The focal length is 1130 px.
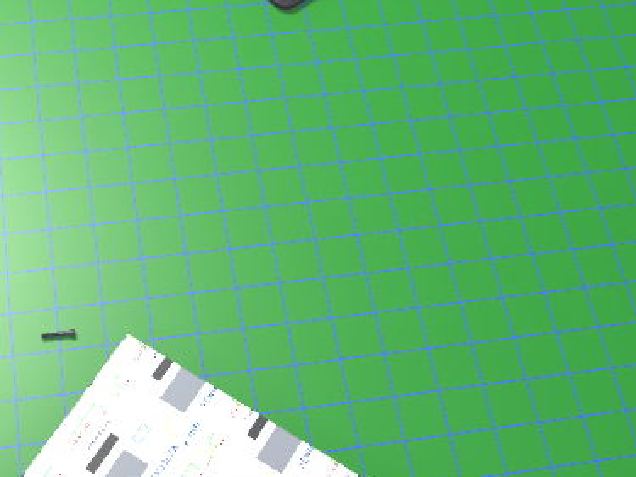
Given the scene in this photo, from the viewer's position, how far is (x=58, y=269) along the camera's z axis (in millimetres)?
712

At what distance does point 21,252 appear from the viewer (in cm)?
71.4

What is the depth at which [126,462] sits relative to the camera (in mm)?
622

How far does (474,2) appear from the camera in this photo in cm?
85.8

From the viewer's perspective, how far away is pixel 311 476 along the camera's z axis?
632 millimetres

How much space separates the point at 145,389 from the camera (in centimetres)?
64.3

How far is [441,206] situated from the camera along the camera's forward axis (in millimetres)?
768
